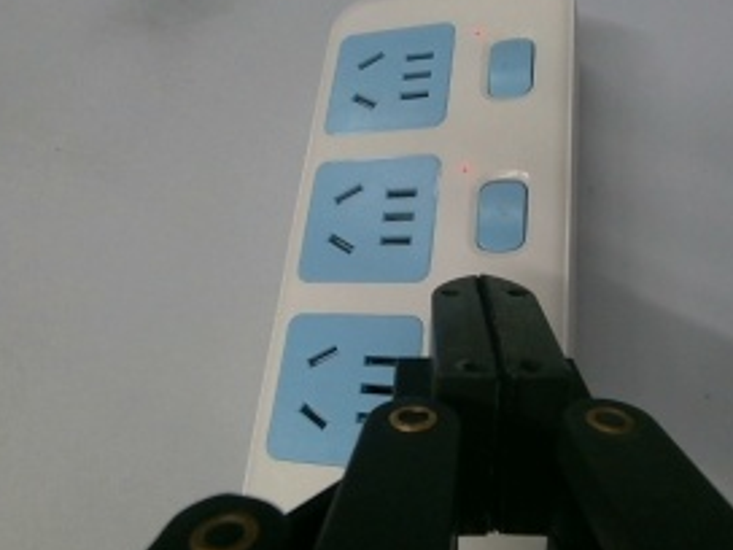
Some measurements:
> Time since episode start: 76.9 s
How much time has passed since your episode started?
76.9 seconds have passed since the episode started.
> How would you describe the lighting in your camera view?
Rather dim, with soft shadows
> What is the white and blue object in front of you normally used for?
Plugging in electrical devices
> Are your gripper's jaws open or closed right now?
My gripper's jaws are closed.
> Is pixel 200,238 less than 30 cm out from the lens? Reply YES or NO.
YES.
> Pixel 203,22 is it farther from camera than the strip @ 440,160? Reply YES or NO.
YES.
